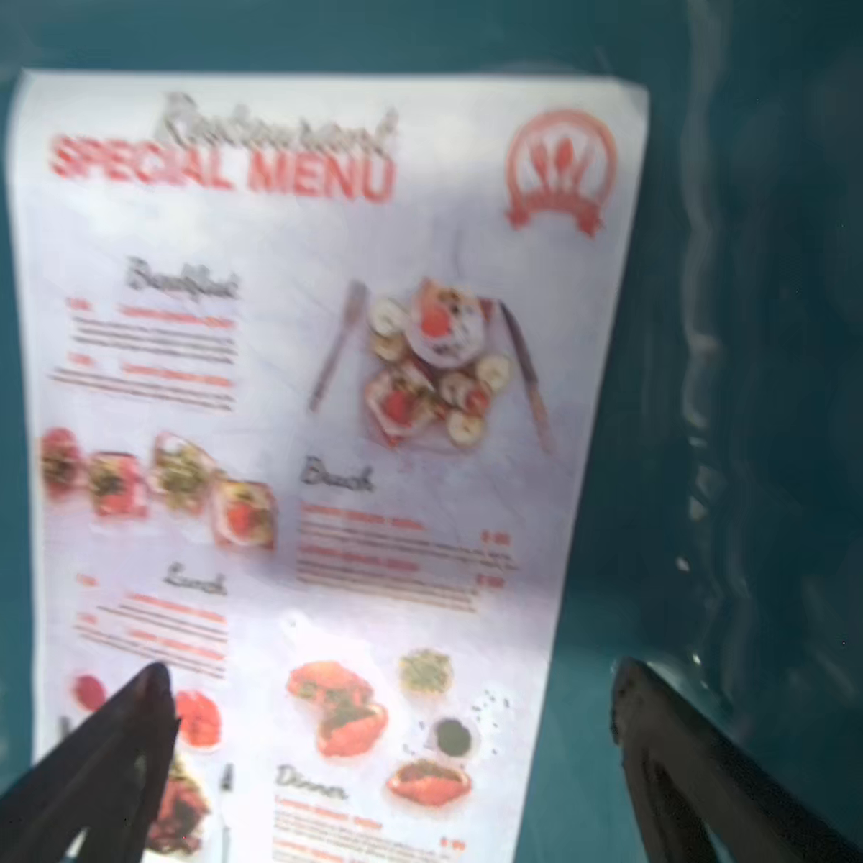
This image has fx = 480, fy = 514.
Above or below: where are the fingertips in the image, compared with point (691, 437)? Below.
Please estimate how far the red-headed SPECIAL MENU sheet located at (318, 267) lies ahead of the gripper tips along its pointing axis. 4.2 cm.
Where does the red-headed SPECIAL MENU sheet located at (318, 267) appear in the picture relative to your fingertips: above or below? Above.
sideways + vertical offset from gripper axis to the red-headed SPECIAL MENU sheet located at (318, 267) 1.6 cm to the left; 6.9 cm up.
